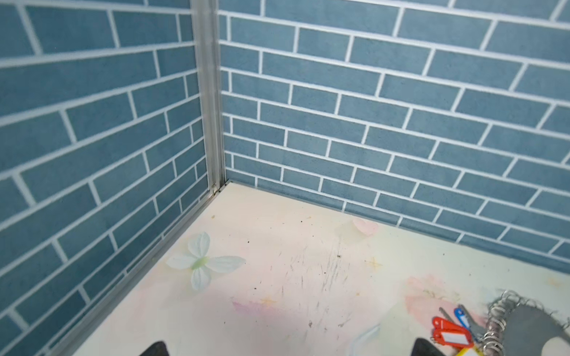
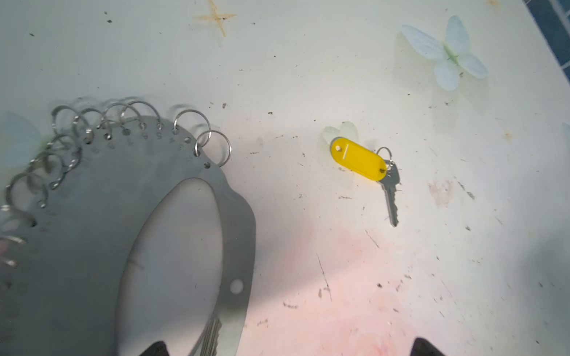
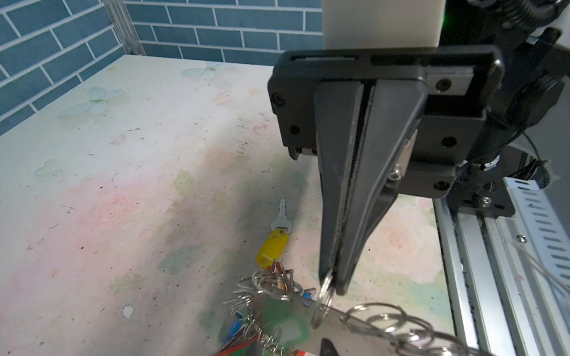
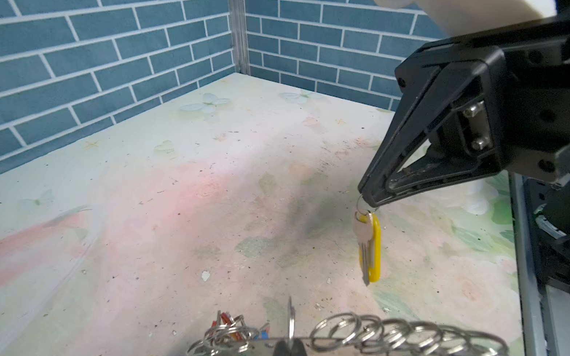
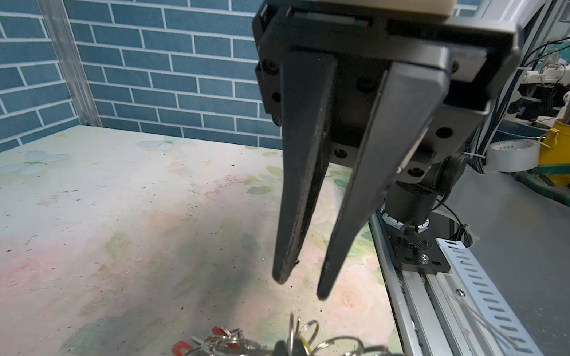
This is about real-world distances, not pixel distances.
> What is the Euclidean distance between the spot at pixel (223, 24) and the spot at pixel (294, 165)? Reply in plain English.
Straight-line distance, the spot at pixel (223, 24) to the spot at pixel (294, 165): 23.8 inches.
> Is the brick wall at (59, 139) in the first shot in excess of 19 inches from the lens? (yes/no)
no
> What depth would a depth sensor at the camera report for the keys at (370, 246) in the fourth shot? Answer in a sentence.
From the lens, the keys at (370, 246) in the fourth shot is about 5.5 inches away.
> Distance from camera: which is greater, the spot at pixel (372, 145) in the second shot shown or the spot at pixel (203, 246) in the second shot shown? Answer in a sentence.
Of the spot at pixel (372, 145) in the second shot shown and the spot at pixel (203, 246) in the second shot shown, the one farther from the camera is the spot at pixel (372, 145) in the second shot shown.
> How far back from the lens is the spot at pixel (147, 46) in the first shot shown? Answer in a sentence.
From where the picture was taken, the spot at pixel (147, 46) in the first shot shown is about 15.0 inches away.
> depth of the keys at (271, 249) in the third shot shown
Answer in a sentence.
The keys at (271, 249) in the third shot shown lies at roughly 10.5 inches from the camera.
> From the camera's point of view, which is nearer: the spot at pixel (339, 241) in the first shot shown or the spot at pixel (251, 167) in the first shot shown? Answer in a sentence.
The spot at pixel (339, 241) in the first shot shown and the spot at pixel (251, 167) in the first shot shown differ in depth, and the closer of them is the spot at pixel (339, 241) in the first shot shown.
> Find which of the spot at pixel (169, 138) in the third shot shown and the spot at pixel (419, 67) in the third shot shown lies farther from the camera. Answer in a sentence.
Between the spot at pixel (169, 138) in the third shot shown and the spot at pixel (419, 67) in the third shot shown, the one lying at greater depth is the spot at pixel (169, 138) in the third shot shown.
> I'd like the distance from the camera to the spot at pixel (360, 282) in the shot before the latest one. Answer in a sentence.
Along the camera's viewing axis, the spot at pixel (360, 282) in the shot before the latest one is 10.3 inches out.
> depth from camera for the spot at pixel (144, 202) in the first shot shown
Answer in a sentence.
Relative to the camera, the spot at pixel (144, 202) in the first shot shown sits at a depth of 16.7 inches.
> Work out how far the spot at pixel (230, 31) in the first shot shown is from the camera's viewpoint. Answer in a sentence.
From where the picture was taken, the spot at pixel (230, 31) in the first shot shown is about 18.5 inches away.
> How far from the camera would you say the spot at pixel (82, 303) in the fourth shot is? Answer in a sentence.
The spot at pixel (82, 303) in the fourth shot appears at a camera distance of 9.5 inches.
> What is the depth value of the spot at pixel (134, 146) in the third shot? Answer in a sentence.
The spot at pixel (134, 146) in the third shot appears at a camera distance of 16.3 inches.
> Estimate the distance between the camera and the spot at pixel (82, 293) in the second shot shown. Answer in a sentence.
The spot at pixel (82, 293) in the second shot shown lies at roughly 4.9 inches from the camera.
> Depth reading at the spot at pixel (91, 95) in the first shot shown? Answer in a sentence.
The picture puts the spot at pixel (91, 95) in the first shot shown at a depth of 12.2 inches.
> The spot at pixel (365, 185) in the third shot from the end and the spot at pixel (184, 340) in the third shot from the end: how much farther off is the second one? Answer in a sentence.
Behind the spot at pixel (365, 185) in the third shot from the end, at a greater camera distance, sits the spot at pixel (184, 340) in the third shot from the end, by 4.7 inches.
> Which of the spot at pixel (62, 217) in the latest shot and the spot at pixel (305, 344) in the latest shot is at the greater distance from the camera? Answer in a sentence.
Given the spot at pixel (62, 217) in the latest shot and the spot at pixel (305, 344) in the latest shot, the farther one from the lens is the spot at pixel (62, 217) in the latest shot.
